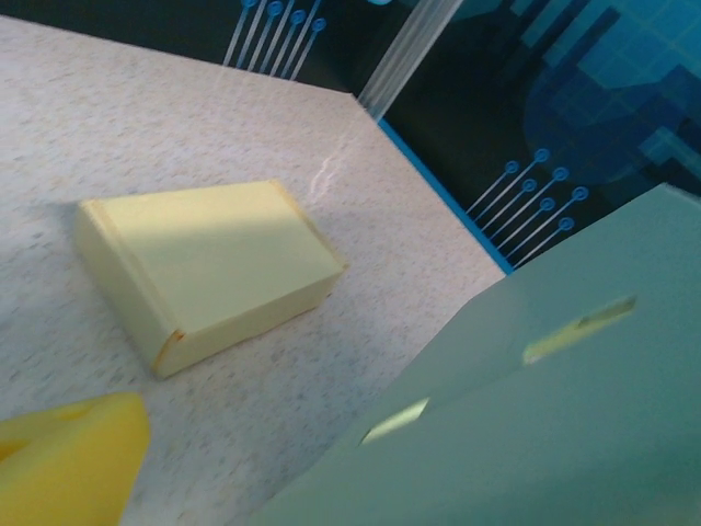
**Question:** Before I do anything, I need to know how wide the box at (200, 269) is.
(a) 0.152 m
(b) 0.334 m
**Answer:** a

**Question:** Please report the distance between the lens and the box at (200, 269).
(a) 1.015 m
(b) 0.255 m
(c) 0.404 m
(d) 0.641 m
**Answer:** b

